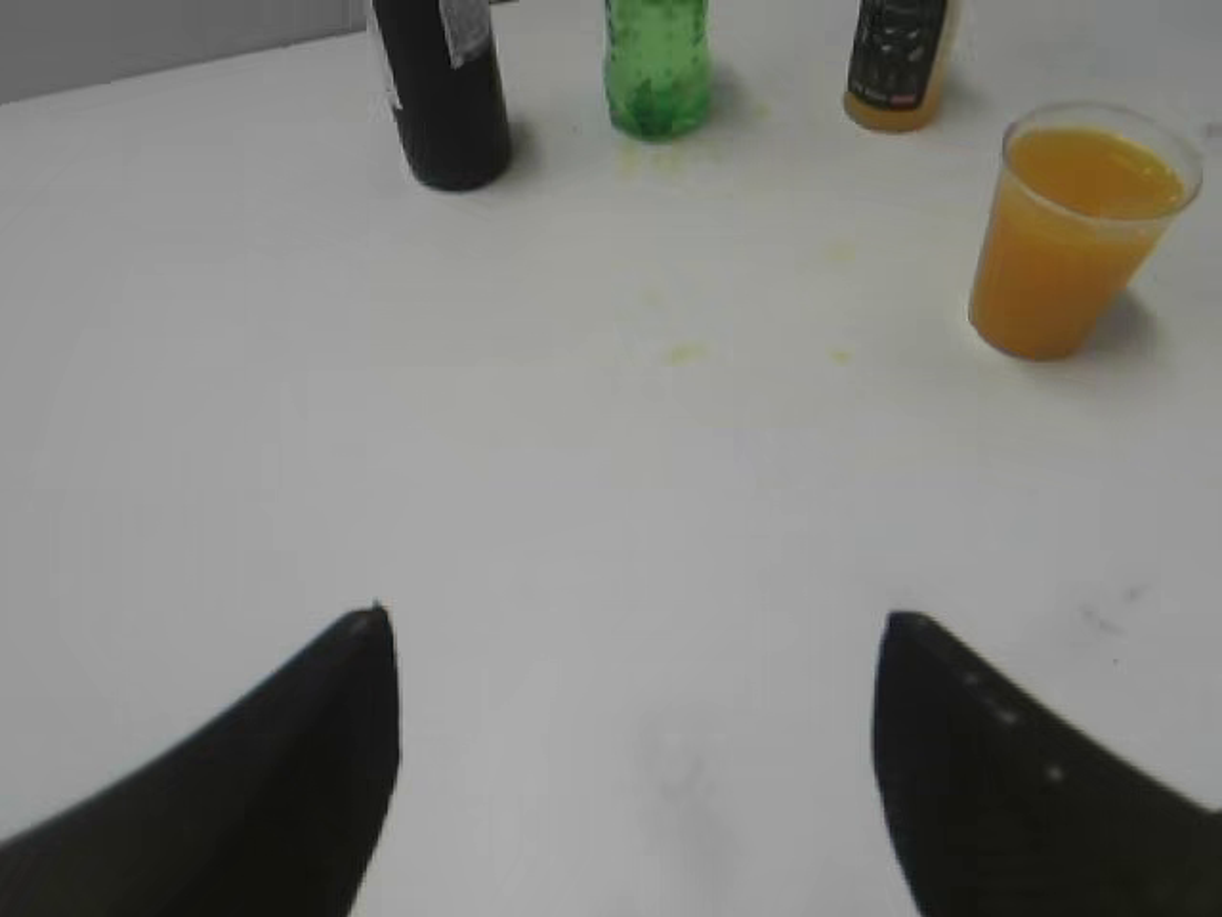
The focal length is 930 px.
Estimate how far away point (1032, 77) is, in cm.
56.6
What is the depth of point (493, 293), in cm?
48.1
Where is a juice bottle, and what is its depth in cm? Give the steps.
Pixel: (902, 46)
Edges: (854, 53), (946, 70)
Span in pixels = √((946 - 854)² + (70 - 53)²) = 94 px
Real span ≈ 5.0 cm
Depth = focal length × real span / span in pixels = 930 × 5.0 / 94 = 49.5 cm
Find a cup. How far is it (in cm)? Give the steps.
Pixel: (1093, 182)
Edges: (1000, 174), (1131, 275)
Span in pixels = √((1131 - 1000)² + (275 - 174)²) = 165 px
Real span ≈ 6.6 cm
Depth = focal length × real span / span in pixels = 930 × 6.6 / 165 = 37.2 cm
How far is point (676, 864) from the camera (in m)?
0.321
